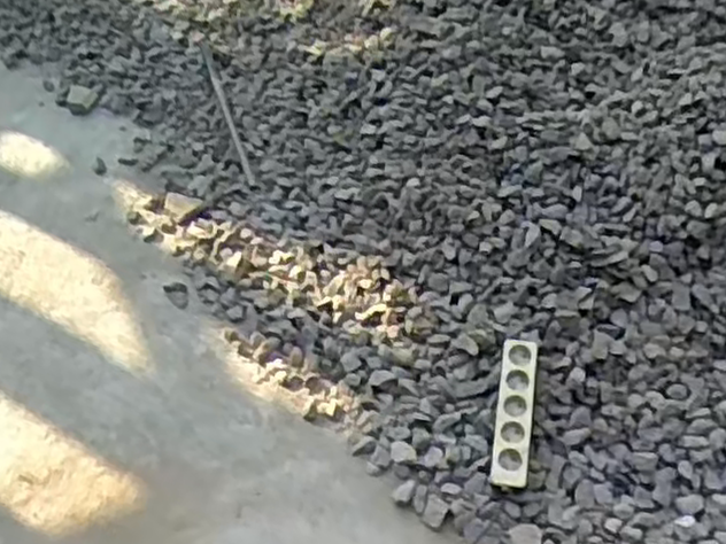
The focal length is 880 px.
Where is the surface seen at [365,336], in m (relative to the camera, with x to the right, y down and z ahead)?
(0.005, 0.122, 1.649)

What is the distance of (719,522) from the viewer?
144.9 cm

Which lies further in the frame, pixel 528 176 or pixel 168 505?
pixel 528 176

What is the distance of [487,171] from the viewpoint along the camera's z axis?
1661 mm

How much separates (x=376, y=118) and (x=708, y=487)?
952 mm

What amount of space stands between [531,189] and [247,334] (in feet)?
1.975

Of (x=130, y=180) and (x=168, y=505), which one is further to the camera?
(x=130, y=180)

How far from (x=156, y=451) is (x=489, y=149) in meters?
0.823

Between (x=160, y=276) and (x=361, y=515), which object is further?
(x=160, y=276)

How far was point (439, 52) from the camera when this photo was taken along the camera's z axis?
69.53 inches

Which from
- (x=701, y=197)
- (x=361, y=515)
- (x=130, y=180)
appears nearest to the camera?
(x=361, y=515)

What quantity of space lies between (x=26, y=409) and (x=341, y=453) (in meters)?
0.563

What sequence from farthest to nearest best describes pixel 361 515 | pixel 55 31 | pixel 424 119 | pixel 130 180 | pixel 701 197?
pixel 55 31 → pixel 130 180 → pixel 424 119 → pixel 701 197 → pixel 361 515

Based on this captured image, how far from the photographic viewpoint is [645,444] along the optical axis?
4.911 feet

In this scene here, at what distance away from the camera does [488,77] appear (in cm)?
171.0

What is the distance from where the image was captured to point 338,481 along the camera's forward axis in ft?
4.714

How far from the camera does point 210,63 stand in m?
2.175

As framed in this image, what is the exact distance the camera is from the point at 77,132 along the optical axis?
6.788ft

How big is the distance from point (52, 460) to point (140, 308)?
14.54 inches

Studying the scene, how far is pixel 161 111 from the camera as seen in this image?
2108 mm

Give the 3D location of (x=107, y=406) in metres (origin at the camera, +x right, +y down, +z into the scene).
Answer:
(-0.458, 0.242, 1.575)

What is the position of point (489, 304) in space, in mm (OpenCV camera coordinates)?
(232, 60, 1599)

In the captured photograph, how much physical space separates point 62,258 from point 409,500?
0.878 metres
